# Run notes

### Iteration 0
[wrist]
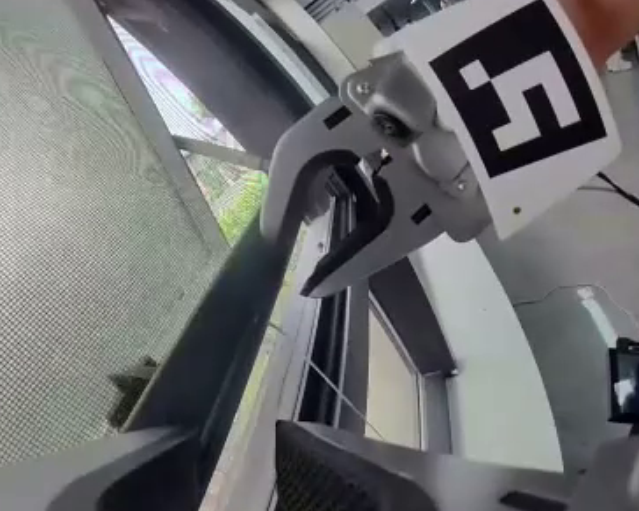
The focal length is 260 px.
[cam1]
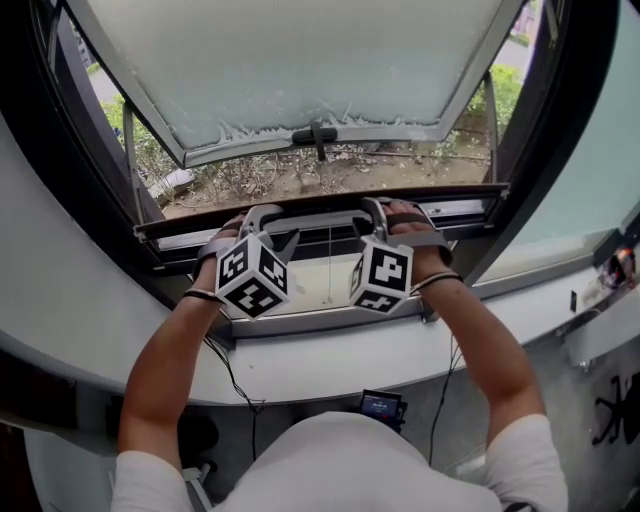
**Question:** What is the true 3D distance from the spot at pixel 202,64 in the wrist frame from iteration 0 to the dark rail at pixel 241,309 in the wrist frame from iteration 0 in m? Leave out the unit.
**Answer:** 0.506

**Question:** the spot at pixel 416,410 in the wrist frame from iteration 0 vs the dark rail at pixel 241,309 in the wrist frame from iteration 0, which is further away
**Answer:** spot at pixel 416,410 in the wrist frame from iteration 0


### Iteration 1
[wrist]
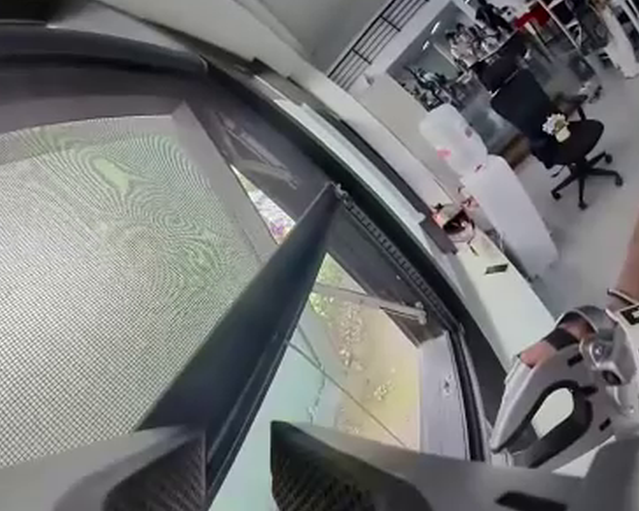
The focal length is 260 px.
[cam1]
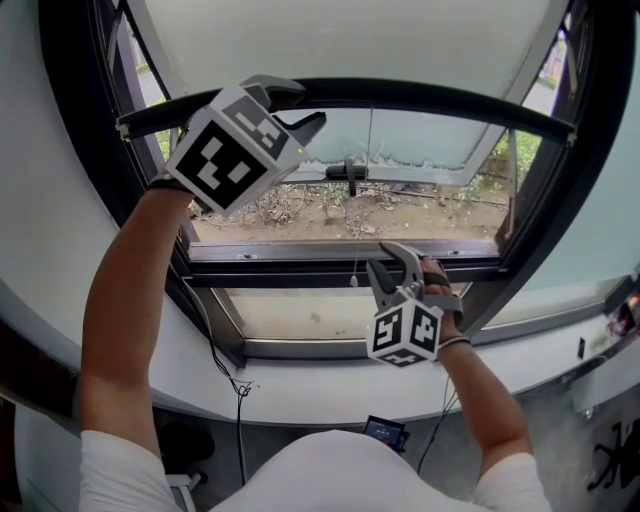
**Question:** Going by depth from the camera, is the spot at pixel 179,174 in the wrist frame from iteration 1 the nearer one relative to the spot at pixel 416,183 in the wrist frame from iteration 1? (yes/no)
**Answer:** yes

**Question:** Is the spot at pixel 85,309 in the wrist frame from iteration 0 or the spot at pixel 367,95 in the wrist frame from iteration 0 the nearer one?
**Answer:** spot at pixel 367,95 in the wrist frame from iteration 0

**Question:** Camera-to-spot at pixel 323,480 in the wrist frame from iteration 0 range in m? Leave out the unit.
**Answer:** 0.056

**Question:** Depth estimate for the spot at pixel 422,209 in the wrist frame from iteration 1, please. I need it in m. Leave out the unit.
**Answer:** 2.266

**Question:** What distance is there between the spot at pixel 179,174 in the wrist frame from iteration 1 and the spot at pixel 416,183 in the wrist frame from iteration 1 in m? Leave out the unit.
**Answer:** 2.918

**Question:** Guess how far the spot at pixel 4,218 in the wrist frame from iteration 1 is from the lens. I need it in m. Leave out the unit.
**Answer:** 0.154

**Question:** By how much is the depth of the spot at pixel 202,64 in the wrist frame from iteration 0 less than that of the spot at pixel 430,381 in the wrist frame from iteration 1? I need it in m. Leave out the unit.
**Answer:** 0.105

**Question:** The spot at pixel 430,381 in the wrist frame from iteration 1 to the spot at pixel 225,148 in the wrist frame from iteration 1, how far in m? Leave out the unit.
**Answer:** 0.640

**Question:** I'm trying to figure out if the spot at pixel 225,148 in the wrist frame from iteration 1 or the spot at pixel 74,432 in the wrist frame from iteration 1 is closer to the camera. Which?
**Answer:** spot at pixel 74,432 in the wrist frame from iteration 1

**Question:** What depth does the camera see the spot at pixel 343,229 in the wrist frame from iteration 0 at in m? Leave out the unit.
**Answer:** 0.412

